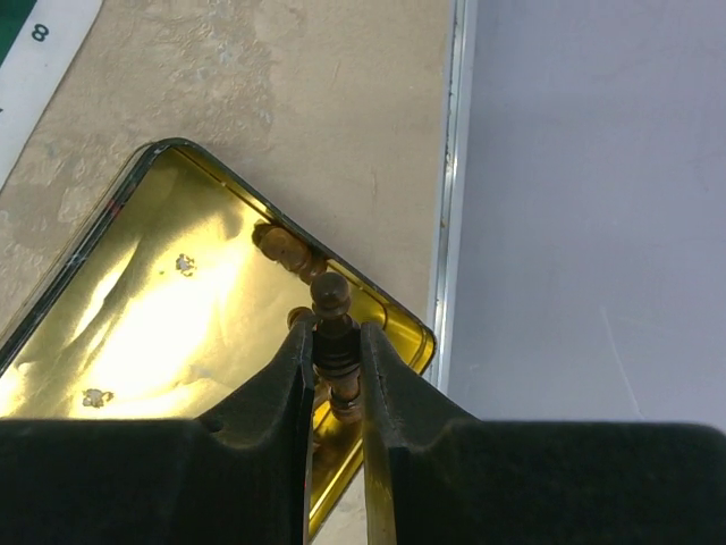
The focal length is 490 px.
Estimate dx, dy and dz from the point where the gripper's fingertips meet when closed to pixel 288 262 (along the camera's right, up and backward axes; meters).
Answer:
(-0.030, 0.022, -0.099)

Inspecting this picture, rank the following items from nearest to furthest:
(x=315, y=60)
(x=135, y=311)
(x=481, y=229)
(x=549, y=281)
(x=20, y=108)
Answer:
1. (x=20, y=108)
2. (x=135, y=311)
3. (x=315, y=60)
4. (x=549, y=281)
5. (x=481, y=229)

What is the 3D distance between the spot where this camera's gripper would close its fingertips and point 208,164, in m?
0.09

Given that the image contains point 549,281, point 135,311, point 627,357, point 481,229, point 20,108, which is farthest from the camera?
point 481,229

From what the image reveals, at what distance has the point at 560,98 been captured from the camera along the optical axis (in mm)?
292

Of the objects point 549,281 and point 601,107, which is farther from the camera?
point 549,281

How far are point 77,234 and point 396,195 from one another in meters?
0.17

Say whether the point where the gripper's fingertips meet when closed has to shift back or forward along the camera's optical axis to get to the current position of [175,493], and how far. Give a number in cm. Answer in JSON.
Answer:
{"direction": "back", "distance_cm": 11.8}

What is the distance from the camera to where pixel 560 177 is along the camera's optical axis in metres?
0.30

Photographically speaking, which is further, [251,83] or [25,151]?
[251,83]

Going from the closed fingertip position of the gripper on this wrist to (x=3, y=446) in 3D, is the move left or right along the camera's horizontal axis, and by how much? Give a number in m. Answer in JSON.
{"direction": "left", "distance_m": 0.016}

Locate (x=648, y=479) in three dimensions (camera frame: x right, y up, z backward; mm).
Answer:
(18, -13, -32)

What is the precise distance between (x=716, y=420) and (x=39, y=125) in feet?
1.09

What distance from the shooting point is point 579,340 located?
299 mm

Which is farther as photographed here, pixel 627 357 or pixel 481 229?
pixel 481 229

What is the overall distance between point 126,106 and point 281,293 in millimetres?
118

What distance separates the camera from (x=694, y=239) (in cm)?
23.8

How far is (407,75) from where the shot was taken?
0.923ft

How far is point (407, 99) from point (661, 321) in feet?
0.59

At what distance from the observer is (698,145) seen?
233mm

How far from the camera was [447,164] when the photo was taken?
1.040 feet

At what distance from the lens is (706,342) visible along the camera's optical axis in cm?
23.8

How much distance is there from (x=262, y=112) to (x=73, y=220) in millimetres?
102

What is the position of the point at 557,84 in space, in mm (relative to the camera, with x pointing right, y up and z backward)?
(113, 110, -293)

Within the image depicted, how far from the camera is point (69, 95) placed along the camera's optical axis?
0.20m

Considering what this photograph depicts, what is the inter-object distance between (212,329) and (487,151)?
22.0cm

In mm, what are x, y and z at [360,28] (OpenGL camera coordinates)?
(-2, 129, -261)
